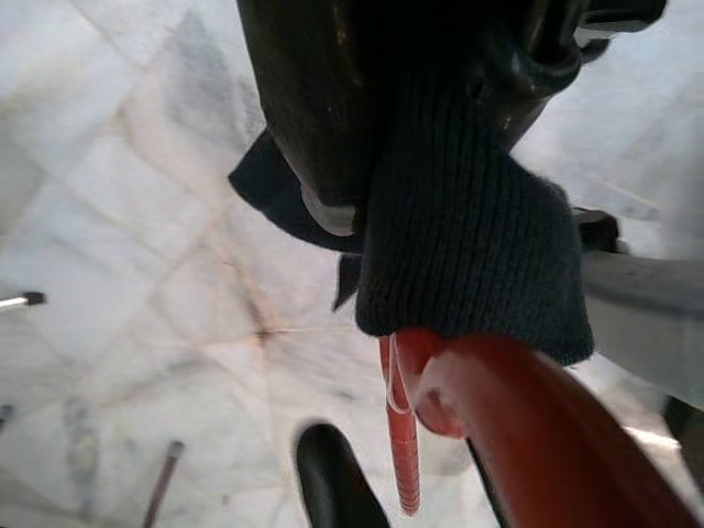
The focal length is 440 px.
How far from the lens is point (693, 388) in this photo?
9.05 inches

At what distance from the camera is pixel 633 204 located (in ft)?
2.46

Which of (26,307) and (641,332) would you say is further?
(26,307)

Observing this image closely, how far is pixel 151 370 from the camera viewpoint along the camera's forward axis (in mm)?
927

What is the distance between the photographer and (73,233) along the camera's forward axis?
2.835 feet

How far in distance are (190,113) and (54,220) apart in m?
0.36

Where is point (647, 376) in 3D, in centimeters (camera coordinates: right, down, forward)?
(17.7, 6.2, 25.9)

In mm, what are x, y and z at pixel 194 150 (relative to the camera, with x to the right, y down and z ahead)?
(-284, -223, 790)

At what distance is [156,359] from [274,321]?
0.896 ft

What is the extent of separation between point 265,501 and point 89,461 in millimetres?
420

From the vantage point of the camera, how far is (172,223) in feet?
2.75

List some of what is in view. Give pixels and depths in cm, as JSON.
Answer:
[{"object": "dark garment", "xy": [462, 232], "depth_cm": 5.8}]

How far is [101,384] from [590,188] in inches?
41.24

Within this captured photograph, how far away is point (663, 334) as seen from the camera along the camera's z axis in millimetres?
239

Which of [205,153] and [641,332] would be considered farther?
[205,153]

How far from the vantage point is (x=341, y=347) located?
2.888 ft

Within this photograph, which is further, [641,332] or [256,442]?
[256,442]

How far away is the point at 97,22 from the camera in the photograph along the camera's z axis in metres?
0.74
